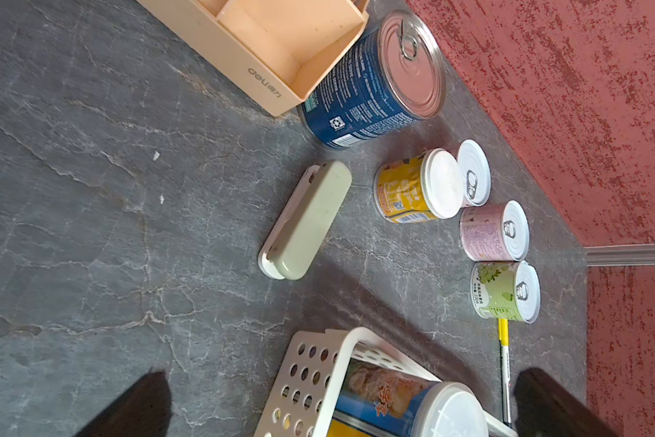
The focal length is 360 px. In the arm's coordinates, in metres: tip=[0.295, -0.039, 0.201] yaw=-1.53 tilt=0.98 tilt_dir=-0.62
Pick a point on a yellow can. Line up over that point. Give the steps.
Yellow can: pixel (418, 185)
Going straight down, the gripper lands at: (144, 324)
Error right in the picture ≈ 0.216 m
Error up in the picture ≈ 0.109 m
Picture right, in the arm's axes = (cos(yaw), sin(yaw)) = (cos(-1.53), sin(-1.53)) = (0.041, -0.999)
Picture up, in the arm's axes = (-sin(yaw), cos(yaw)) = (0.999, 0.041)
Move = error right · picture right + error up · picture up = 0.216 · (0.041, -0.999) + 0.109 · (0.999, 0.041) = (0.118, -0.211) m
Target = tip + move = (0.295, -0.039) + (0.118, -0.211) = (0.413, -0.250) m
Distance to move = √(0.118² + (-0.211)²) = 0.242 m
Lined up to begin with (within 0.02 m)? 0.242 ≥ 0.02, so no
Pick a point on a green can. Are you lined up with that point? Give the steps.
Green can: pixel (504, 283)
Going straight down, the gripper lands at: (144, 324)
Error right in the picture ≈ 0.411 m
Error up in the picture ≈ 0.019 m
Picture right, in the arm's axes = (cos(yaw), sin(yaw)) = (cos(-1.53), sin(-1.53)) = (0.041, -0.999)
Picture up, in the arm's axes = (-sin(yaw), cos(yaw)) = (0.999, 0.041)
Move = error right · picture right + error up · picture up = 0.411 · (0.041, -0.999) + 0.019 · (0.999, 0.041) = (0.036, -0.410) m
Target = tip + move = (0.295, -0.039) + (0.036, -0.410) = (0.331, -0.449) m
Distance to move = √(0.036² + (-0.410)²) = 0.412 m
Lined up (within 0.02 m)? 0.412 ≥ 0.02, so no
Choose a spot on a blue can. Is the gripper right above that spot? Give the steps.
Blue can: pixel (379, 91)
Going straight down, the gripper lands at: (144, 324)
Error right in the picture ≈ 0.119 m
Error up in the picture ≈ 0.156 m
Picture right, in the arm's axes = (cos(yaw), sin(yaw)) = (cos(-1.53), sin(-1.53)) = (0.041, -0.999)
Picture up, in the arm's axes = (-sin(yaw), cos(yaw)) = (0.999, 0.041)
Move = error right · picture right + error up · picture up = 0.119 · (0.041, -0.999) + 0.156 · (0.999, 0.041) = (0.161, -0.112) m
Target = tip + move = (0.295, -0.039) + (0.161, -0.112) = (0.456, -0.151) m
Distance to move = √(0.161² + (-0.112)²) = 0.196 m
Lined up (within 0.02 m)? 0.196 ≥ 0.02, so no
